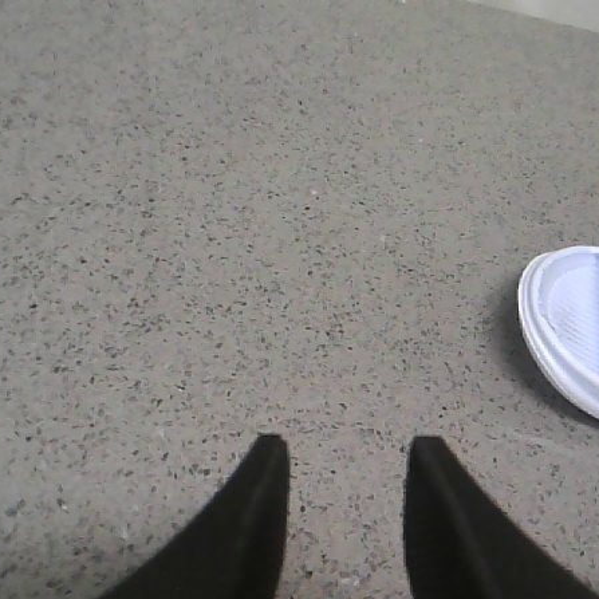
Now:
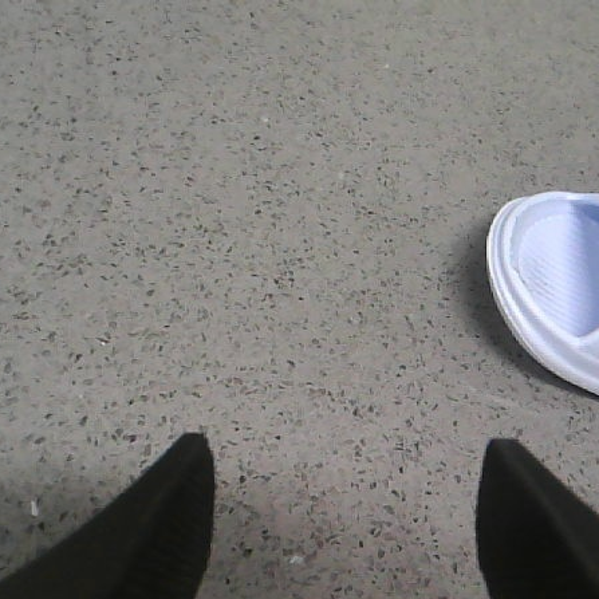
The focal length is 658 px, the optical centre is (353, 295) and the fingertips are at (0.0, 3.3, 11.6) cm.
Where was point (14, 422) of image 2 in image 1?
[107, 458]
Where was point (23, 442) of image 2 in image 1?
[114, 475]
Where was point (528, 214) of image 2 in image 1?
[554, 267]
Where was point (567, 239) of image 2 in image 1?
[593, 288]
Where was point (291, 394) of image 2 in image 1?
[344, 433]
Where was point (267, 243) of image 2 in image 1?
[318, 299]
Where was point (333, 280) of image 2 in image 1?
[378, 331]
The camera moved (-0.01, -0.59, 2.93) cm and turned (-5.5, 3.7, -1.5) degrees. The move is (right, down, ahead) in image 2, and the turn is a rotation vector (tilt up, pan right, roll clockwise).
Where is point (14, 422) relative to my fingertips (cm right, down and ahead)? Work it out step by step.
Match in image 1: (107, 458)
Lens distortion: small
Without the rotation = (107, 458) rotated by (5.5, -3.7, 1.5) degrees = (59, 389)
Shift in x = 59 - 14 = 45 px
Pixels from centre = 59 - 353 = -294 px
Depth = (focal length * move right - pixels from centre * move ahead) / shift = (658 * (-0.01) - (-294) * 2.93) / 45 = (-6.58 - (-861.42)) / 45 = 854.84 / 45 = 19.0 cm
Right of the camera = (x - centre x) * depth / focal length = (14 - 353) * 19.0 / 658 = -9.8 cm
Down from the camera = (y - centre y) * depth / focal length = (422 - 295) * 19.0 / 658 = 3.7 cm
From the fingertips = (right, down, depth) - fingertips = (-9.8, 3.7, 19.0) - (0.0, 3.3, 11.6) = (-9.8, 0.4, 7.4) cm
Would the fingertips close on that exact spot? no
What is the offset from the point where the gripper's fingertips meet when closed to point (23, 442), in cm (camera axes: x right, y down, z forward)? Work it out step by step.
Match in image 1: (114, 475)
Lens distortion: small
Without the rotation = (114, 475) rotated by (5.5, -3.7, 1.5) degrees = (66, 406)
Shift in x = 66 - 23 = 43 px
Pixels from centre = 66 - 353 = -287 px
Depth = (focal length * move right - pixels from centre * move ahead) / shift = (658 * (-0.01) - (-287) * 2.93) / 43 = (-6.58 - (-840.91)) / 43 = 834.33 / 43 = 19.4 cm
Right of the camera = (x - centre x) * depth / focal length = (23 - 353) * 19.4 / 658 = -9.7 cm
Down from the camera = (y - centre y) * depth / focal length = (442 - 295) * 19.4 / 658 = 4.3 cm
From the fingertips = (right, down, depth) - fingertips = (-9.7, 4.3, 19.4) - (0.0, 3.3, 11.6) = (-9.7, 1.0, 7.8) cm
Would the fingertips close on that exact spot? no
